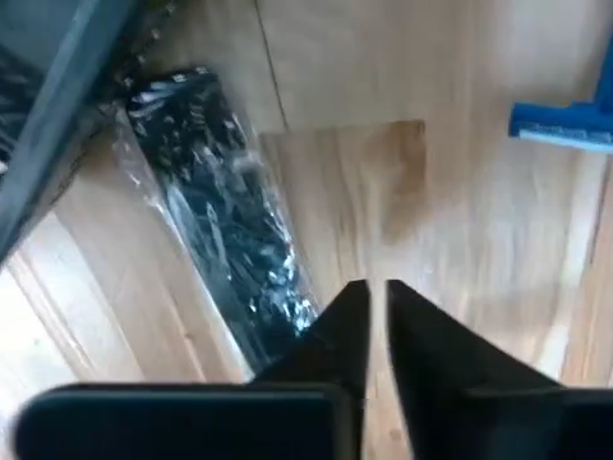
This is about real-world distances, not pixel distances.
The distance of the spot at pixel (x=127, y=376) from the spot at pixel (x=280, y=74) is about 0.13 meters.
The spot at pixel (x=127, y=376) lies at roughly 0.16 meters from the camera.
Comparing how far the spot at pixel (x=420, y=60) and the spot at pixel (x=52, y=256) are from the camera, the nearer is the spot at pixel (x=420, y=60).
The depth of the spot at pixel (x=242, y=225) is 0.12 meters.
In this image, the depth of the spot at pixel (x=280, y=74) is roughly 0.10 meters.
The depth offset of the spot at pixel (x=549, y=268) relative to the spot at pixel (x=579, y=88) is 0.02 meters.
